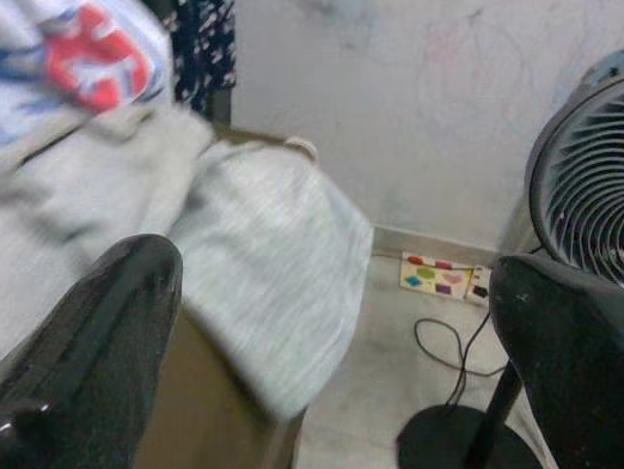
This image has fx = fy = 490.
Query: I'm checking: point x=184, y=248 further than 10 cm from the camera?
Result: Yes
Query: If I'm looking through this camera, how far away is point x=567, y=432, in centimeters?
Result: Around 7.6 cm
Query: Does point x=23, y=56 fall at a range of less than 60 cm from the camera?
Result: Yes
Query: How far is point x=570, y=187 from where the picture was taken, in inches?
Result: Around 22.8 in
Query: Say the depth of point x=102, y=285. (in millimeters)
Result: Around 74 mm
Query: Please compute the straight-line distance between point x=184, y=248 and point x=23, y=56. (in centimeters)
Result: Around 14.3 cm
